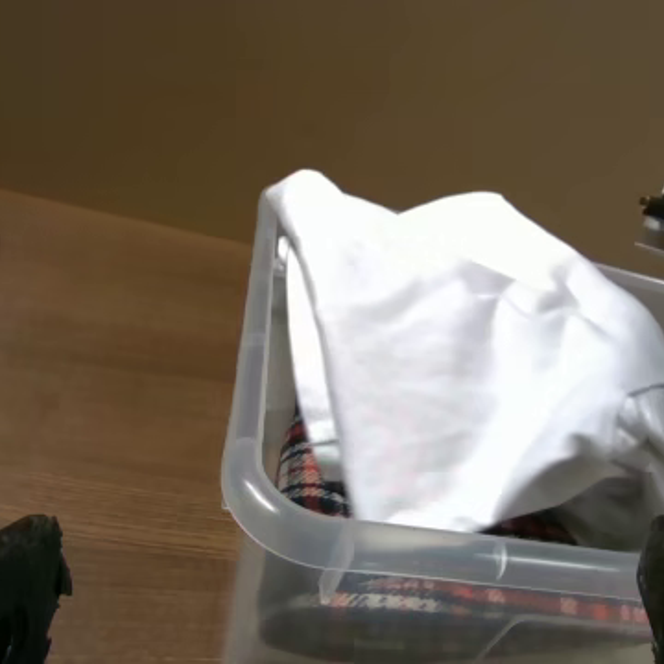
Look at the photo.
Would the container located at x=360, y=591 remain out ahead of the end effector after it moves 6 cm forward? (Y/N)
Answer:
N.
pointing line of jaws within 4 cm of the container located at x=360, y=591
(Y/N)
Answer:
N.
